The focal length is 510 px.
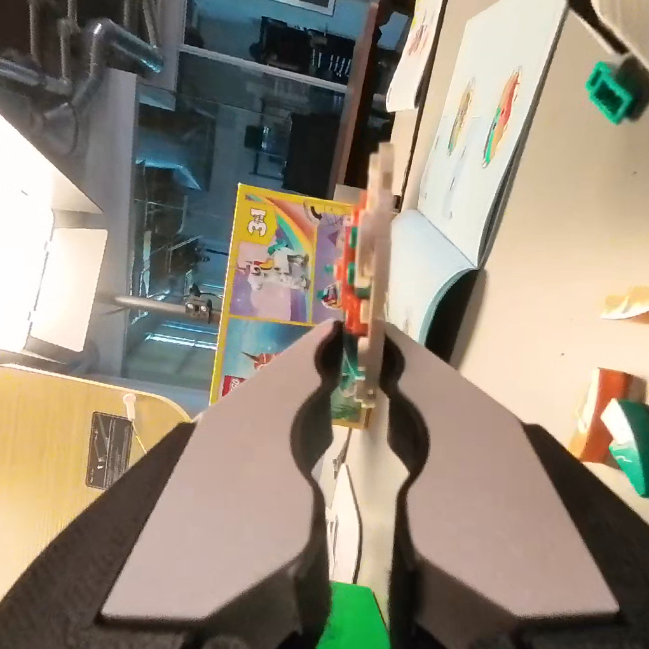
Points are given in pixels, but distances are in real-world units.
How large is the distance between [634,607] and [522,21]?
0.901ft

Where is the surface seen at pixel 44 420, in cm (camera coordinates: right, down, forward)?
(-25.1, 9.2, 48.4)

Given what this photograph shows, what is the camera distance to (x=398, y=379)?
0.111 meters

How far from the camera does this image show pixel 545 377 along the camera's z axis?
168mm

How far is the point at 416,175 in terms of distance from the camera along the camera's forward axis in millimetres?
452

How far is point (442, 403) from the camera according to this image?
98 millimetres

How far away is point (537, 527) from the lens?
7.0cm

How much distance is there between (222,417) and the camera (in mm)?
98

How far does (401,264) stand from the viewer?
332 millimetres

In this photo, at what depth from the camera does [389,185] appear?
0.106 m

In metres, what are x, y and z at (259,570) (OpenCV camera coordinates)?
(-0.008, 0.033, 0.067)

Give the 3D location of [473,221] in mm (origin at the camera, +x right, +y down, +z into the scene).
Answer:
(77, -50, 259)

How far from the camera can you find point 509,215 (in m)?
0.229
